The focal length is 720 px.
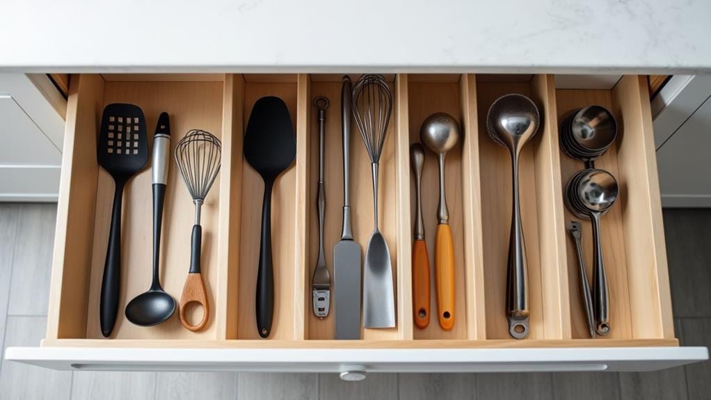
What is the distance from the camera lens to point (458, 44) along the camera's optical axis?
1109mm

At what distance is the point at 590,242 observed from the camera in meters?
1.25

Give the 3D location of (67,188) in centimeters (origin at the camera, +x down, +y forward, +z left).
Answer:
(-2, 115, 46)

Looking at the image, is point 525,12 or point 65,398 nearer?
point 525,12

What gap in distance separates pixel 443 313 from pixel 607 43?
50 centimetres

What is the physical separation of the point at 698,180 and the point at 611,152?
0.90ft

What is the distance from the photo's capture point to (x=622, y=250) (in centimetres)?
124

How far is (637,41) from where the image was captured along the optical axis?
3.65 feet

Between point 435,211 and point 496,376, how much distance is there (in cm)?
41

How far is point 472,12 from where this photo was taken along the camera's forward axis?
3.69 ft

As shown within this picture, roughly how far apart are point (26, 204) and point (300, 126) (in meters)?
0.74

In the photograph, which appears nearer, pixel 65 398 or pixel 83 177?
pixel 83 177

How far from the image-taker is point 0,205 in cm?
156

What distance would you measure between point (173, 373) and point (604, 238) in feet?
2.84

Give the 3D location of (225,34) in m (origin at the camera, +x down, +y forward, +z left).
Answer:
(-0.26, 1.12, 0.20)

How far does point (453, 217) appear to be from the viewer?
126 cm

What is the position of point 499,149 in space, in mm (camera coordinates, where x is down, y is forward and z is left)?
(-91, 1298, -259)

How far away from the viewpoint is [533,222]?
1.25m

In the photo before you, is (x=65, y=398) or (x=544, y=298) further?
(x=65, y=398)

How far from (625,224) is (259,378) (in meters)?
0.75

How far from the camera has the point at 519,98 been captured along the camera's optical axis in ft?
4.04
